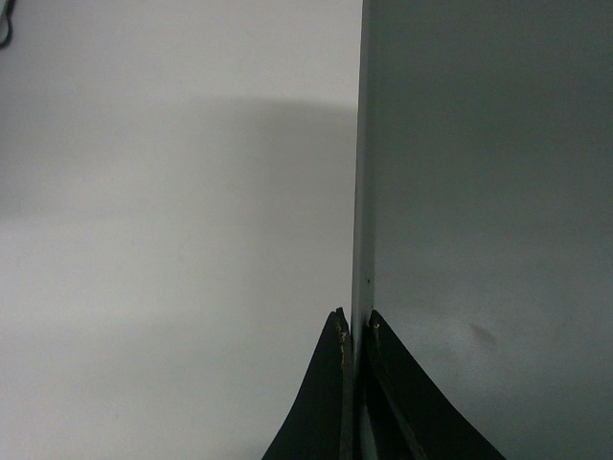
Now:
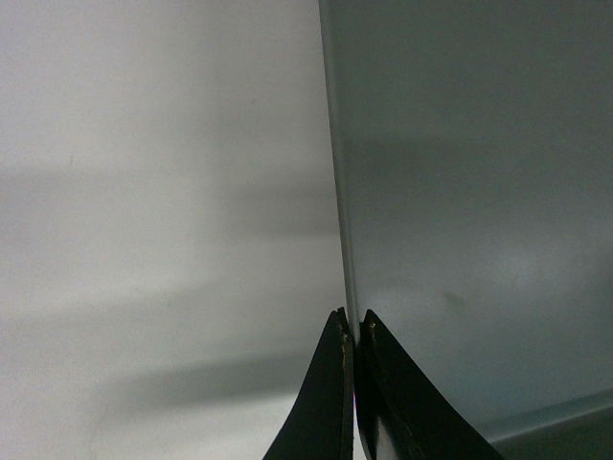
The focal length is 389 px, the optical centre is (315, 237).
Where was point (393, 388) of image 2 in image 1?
on the gripper
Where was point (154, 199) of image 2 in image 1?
[267, 144]
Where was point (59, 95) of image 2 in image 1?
[227, 101]
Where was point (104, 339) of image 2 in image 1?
[237, 204]
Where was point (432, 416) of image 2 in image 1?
on the gripper
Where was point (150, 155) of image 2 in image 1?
[266, 125]
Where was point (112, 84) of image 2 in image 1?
[251, 96]
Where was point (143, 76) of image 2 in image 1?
[265, 92]
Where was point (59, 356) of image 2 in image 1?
[215, 209]
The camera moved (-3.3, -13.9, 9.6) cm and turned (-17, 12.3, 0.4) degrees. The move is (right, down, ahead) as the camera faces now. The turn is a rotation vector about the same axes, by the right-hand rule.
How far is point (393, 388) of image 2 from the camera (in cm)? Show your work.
Match in image 1: it moves with the camera, so can't triangulate
Estimated depth ≈ 7.2 cm
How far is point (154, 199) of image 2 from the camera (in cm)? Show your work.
Match in image 1: (267, 144)
Lens distortion: small
Corrected for the turn = (267, 144) rotated by (17, -12.3, -0.4) degrees = (164, -1)
Disparity in y = -1 - 199 = -200 px
Pixels from centre = -1 - 237 = -238 px
Depth = (focal length · move down - pixels from centre · move ahead) / disparity = (389 · (-13.9) - (-238) · 9.6) / (-200) = (-5407.1 - (-2284.8)) / (-200) = -3122.3 / (-200) = 15.6 cm
